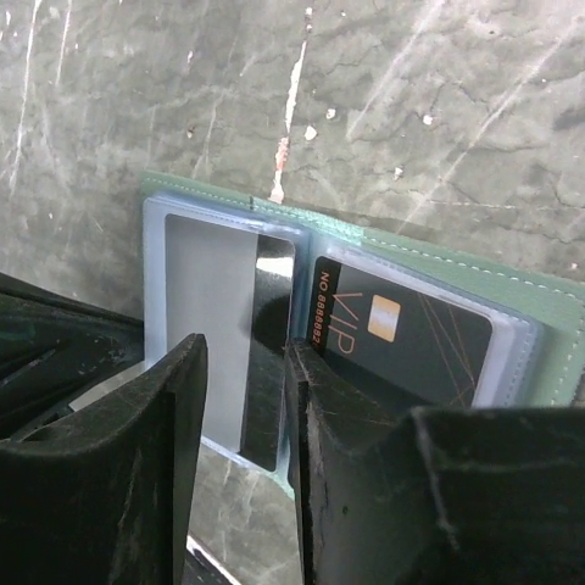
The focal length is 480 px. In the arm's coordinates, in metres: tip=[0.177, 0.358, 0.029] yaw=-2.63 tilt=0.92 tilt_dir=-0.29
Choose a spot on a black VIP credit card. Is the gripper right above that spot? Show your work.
Black VIP credit card: at (410, 347)
Going straight down, the gripper lands at: (271, 336)
Error right in the image ~ 0.047 m
Error up in the image ~ 0.009 m, after correcting for the viewing angle (in raw pixels, the point is below the landing spot)
Image right, in the arm's axes = (cos(yaw), sin(yaw)) = (cos(-2.63), sin(-2.63)) = (-0.872, -0.490)
Image up, in the arm's axes = (-sin(yaw), cos(yaw)) = (0.490, -0.872)
Move = error right * image right + error up * image up = 0.047 * (-0.872, -0.490) + 0.009 * (0.490, -0.872) = (-0.037, -0.031) m
New position = tip + move = (0.177, 0.358) + (-0.037, -0.031) = (0.140, 0.327) m
Distance to move = sqrt((-0.037)**2 + (-0.031)**2) = 0.048 m
Lined up (within 0.02 m)? 0.048 >= 0.02, so no
